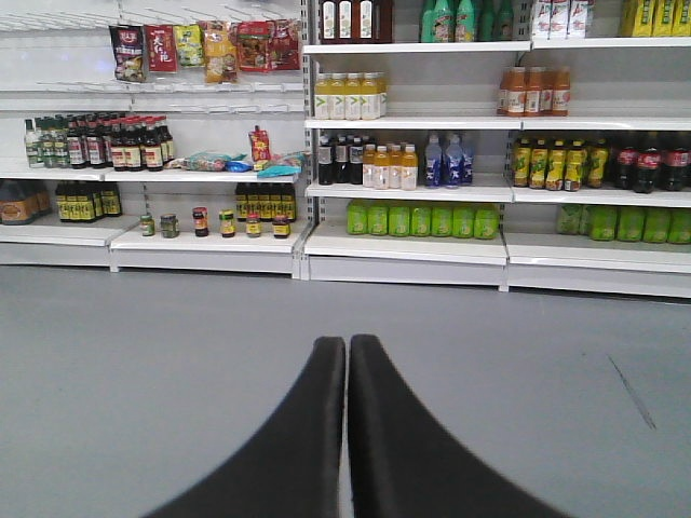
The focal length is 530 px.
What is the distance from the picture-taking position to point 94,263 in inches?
100.21

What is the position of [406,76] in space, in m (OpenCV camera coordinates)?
(0.279, -0.745, 2.372)

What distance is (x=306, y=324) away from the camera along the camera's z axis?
2031 millimetres

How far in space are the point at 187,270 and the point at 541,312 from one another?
5.175 feet

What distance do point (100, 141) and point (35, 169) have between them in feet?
1.235

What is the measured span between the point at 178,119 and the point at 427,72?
1.225m

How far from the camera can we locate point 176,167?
2.511 m

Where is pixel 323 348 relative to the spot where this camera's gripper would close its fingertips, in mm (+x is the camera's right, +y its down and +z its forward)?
(-5, -7, -4)

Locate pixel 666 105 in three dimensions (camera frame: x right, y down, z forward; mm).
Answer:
(1355, -582, 2251)

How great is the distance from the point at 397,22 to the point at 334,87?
43.8 centimetres

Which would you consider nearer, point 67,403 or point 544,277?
point 67,403

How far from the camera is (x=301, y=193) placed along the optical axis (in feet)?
8.757

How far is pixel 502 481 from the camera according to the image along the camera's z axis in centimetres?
6.7

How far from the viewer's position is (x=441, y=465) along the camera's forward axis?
0.070m

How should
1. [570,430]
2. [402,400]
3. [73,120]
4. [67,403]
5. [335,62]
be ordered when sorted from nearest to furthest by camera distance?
[402,400] → [570,430] → [67,403] → [335,62] → [73,120]

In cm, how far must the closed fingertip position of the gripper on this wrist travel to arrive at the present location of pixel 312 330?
189.4

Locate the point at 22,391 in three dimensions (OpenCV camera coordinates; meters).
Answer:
(-1.001, 0.461, 1.678)

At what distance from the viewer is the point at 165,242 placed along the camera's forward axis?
8.181 feet

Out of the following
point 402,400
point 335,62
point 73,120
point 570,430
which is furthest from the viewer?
point 73,120

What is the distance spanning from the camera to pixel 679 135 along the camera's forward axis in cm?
218.6

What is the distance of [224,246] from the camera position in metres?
2.411

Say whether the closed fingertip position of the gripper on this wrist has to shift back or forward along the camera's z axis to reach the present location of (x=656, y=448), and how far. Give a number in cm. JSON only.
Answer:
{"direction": "forward", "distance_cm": 126.8}

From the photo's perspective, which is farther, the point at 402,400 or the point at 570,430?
the point at 570,430

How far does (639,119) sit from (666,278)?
2.100ft

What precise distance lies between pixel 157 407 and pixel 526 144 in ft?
5.630

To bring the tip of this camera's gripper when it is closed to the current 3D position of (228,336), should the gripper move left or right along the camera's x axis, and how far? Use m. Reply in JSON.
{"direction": "left", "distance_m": 0.424}
